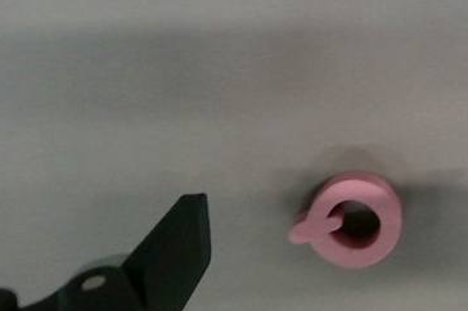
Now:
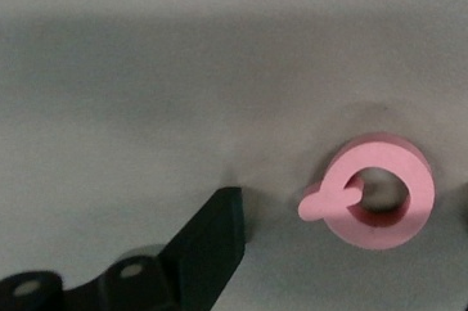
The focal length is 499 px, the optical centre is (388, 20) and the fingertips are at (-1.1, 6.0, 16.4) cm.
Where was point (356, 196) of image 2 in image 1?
[338, 223]
